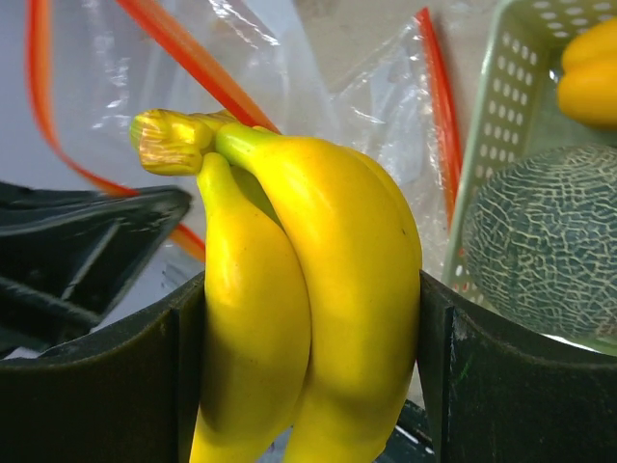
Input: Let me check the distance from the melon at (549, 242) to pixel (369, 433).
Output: 14.1 cm
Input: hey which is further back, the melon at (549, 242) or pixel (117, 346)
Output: the melon at (549, 242)
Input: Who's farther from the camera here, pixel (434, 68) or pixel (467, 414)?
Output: pixel (434, 68)
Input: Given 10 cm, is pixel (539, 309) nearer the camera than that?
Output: no
